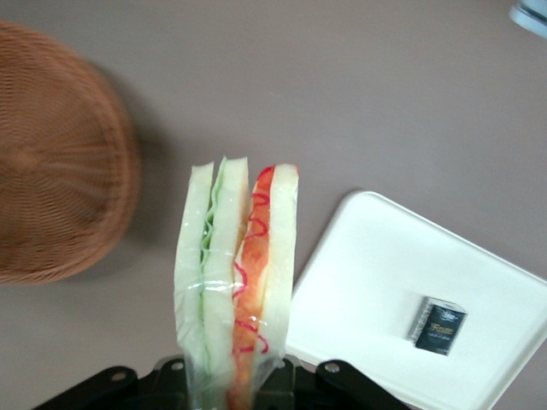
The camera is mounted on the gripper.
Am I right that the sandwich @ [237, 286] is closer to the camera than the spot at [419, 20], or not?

Yep.

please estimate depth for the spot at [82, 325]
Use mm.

470mm.

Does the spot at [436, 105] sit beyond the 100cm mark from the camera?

Nope.

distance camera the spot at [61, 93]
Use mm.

384mm.

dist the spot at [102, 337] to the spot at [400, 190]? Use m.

0.468m.

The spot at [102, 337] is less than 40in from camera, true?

Yep.

